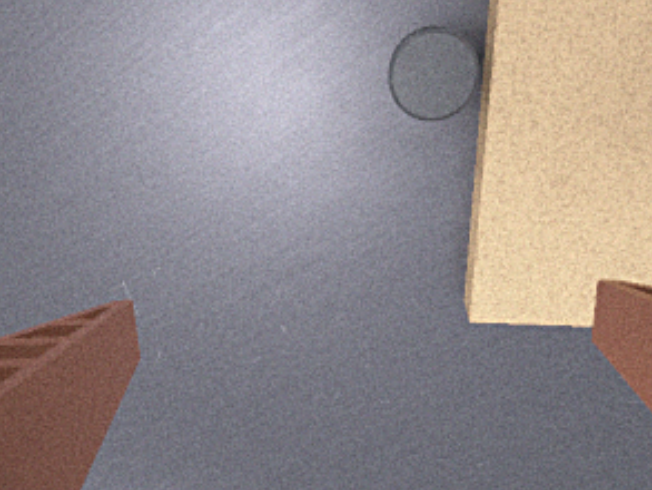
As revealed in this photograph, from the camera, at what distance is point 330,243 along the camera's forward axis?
251 mm

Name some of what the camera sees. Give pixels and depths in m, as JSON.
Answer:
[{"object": "cylinder", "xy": [432, 74], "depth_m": 0.201}]

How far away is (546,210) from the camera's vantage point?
21.6cm

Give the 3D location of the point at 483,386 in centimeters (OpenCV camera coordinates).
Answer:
(7.0, 6.4, 26.8)

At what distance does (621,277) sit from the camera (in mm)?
222

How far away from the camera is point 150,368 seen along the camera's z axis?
283 mm

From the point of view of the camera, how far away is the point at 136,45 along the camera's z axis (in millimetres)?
229

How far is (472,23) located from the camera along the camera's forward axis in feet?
0.71

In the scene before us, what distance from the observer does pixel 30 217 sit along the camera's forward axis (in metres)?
0.26

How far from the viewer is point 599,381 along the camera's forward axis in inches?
10.28
